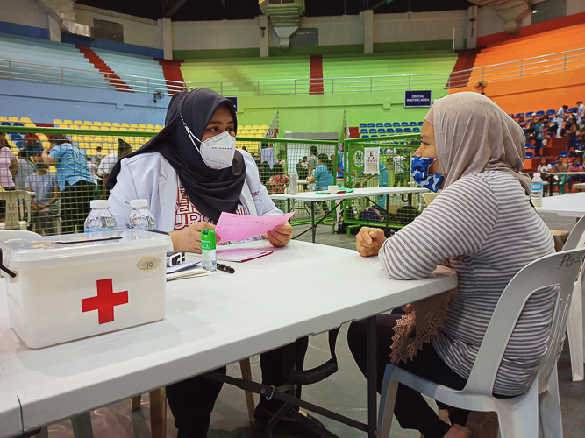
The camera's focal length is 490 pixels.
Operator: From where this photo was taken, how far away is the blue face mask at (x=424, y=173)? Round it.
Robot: Its depth is about 1.47 m.
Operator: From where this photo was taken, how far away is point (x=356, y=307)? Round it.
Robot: Its depth is about 1.07 m.
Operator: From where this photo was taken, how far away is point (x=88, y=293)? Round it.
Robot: Its depth is about 0.89 m.
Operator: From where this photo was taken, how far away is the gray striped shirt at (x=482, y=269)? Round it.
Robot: Its depth is about 1.26 m.
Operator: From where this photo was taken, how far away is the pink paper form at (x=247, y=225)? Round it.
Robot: Its depth is about 1.48 m.
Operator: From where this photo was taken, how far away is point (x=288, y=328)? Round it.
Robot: Its depth is about 0.96 m.
